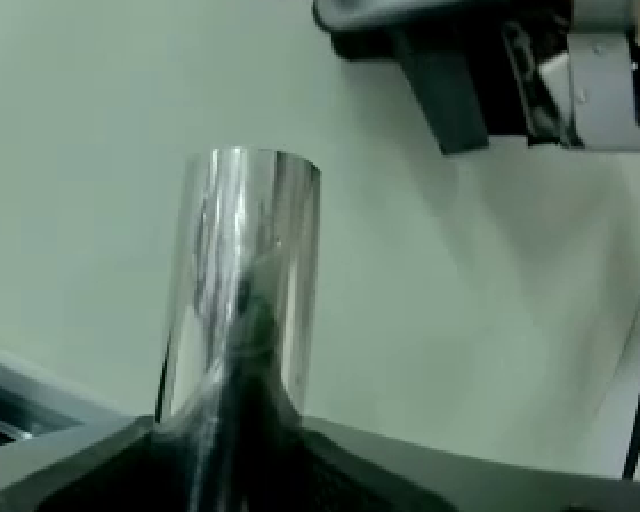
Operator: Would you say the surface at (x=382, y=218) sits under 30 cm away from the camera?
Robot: Yes.
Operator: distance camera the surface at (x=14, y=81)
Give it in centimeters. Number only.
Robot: 17.3
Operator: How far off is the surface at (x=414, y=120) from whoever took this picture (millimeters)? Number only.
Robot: 230
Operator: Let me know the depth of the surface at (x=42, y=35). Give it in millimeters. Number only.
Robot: 175
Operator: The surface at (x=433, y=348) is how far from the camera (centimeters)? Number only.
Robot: 23.5
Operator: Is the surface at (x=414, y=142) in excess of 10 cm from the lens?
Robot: Yes.
